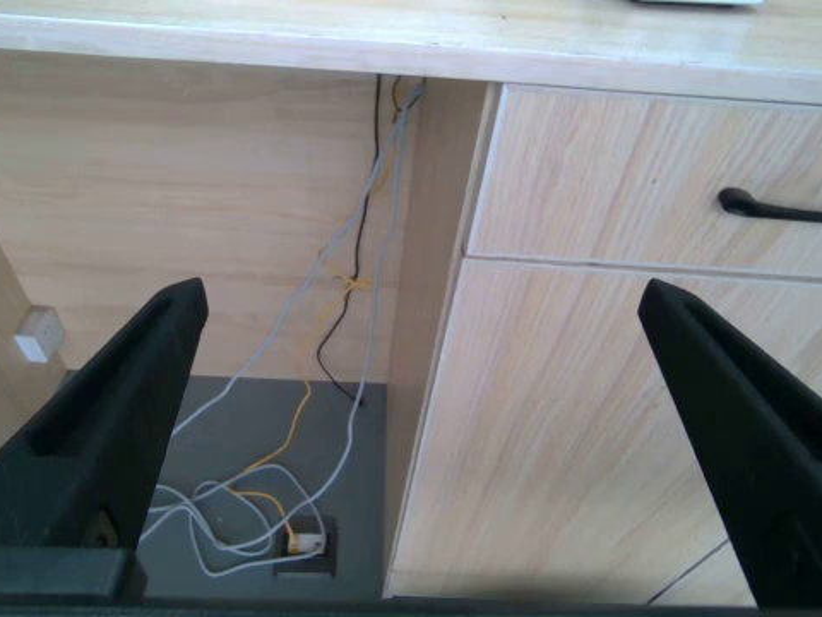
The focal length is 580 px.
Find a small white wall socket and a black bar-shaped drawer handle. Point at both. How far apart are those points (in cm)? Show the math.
Small white wall socket: at (38, 335), depth ~ 115.6 cm
Black bar-shaped drawer handle: at (816, 211), depth ~ 36.3 cm
Offset across the image ~ 97.3 cm
Depth offset = 115.6 - 36.3 = 79.3 cm
Straight-line distance = sqrt(offset across the image**2 + depth offset**2) = sqrt(97.3**2 + 79.3**2) = 125.5 cm
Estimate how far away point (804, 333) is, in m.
0.471
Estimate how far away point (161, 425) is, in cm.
11.1
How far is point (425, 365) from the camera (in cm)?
55.0
